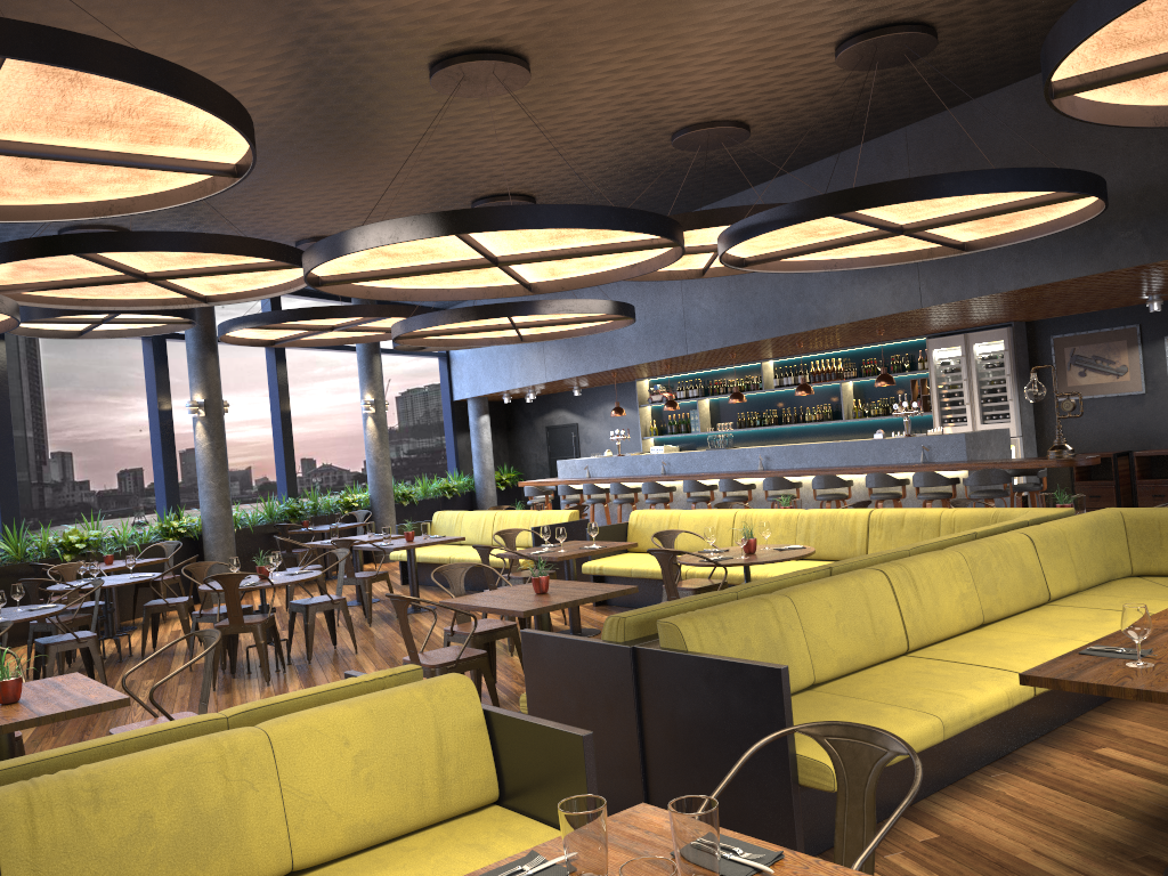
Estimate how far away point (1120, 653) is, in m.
3.62
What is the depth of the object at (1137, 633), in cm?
345.8
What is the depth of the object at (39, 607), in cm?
789.6
